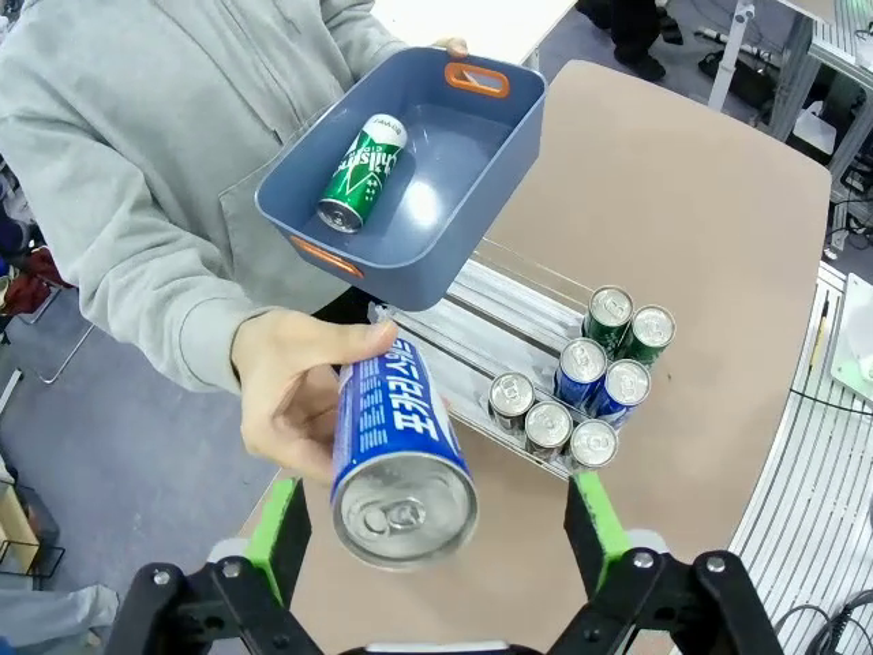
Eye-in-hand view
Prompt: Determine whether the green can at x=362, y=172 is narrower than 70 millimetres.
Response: Yes.

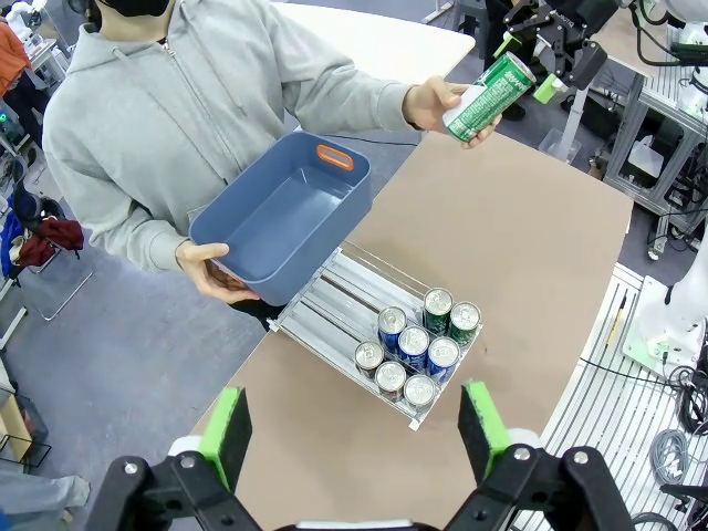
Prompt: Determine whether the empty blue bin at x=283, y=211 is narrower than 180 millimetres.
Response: No.

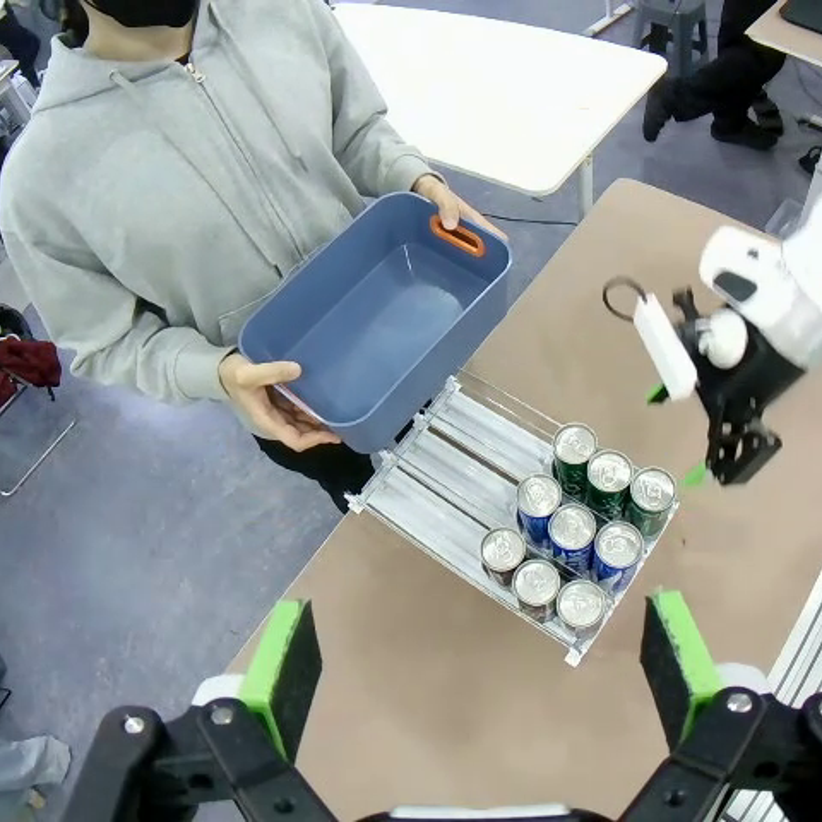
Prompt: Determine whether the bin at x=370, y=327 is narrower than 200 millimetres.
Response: No.

